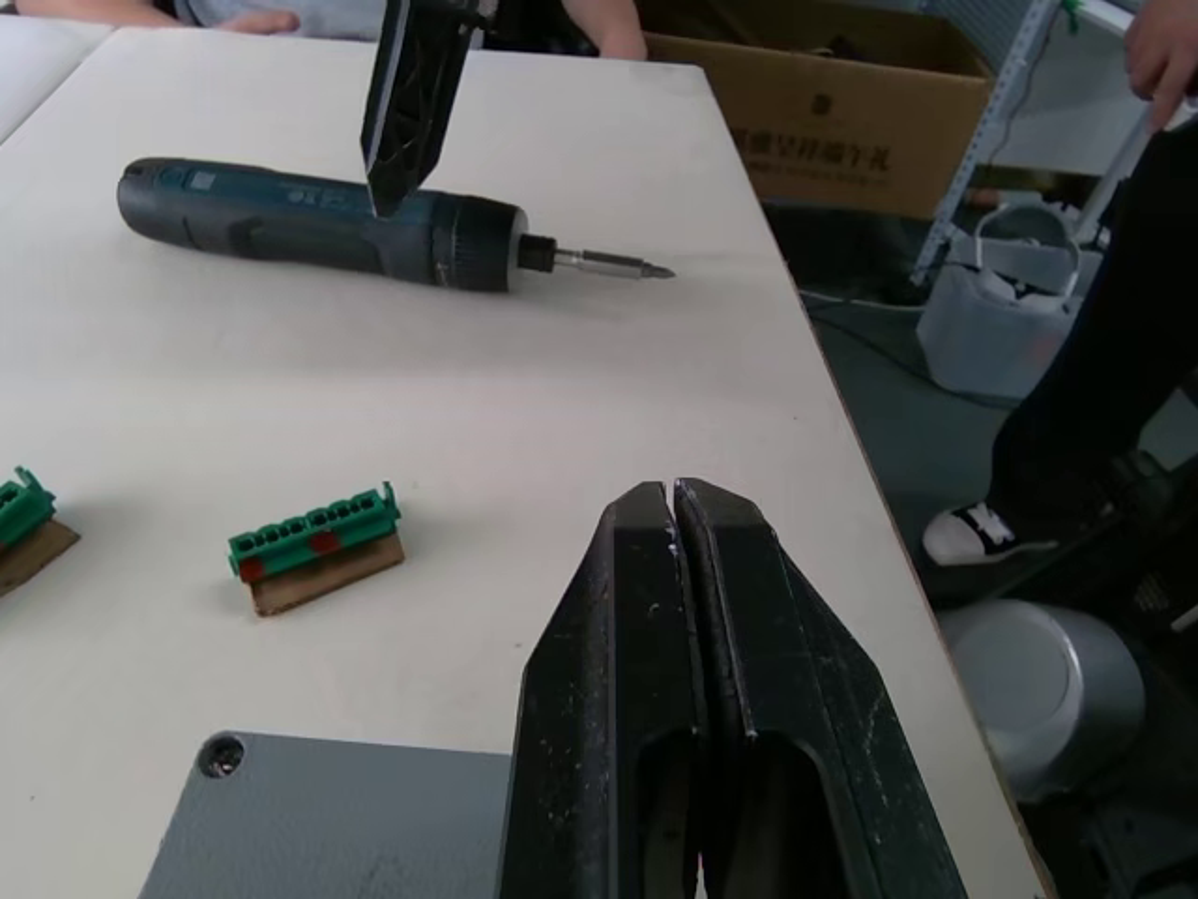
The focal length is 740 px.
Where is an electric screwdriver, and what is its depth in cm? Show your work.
Location: (459, 242)
Endpoints: (119, 193), (671, 272)
Size in pixels = √((671 - 119)² + (272 - 193)²) = 558 px
Physical size ≈ 23.6 cm
Depth = focal length × physical size / size in pixels = 740 × 23.6 / 558 = 31.3 cm
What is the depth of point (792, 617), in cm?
6.7
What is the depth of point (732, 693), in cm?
6.1
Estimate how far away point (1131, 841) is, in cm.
29.8
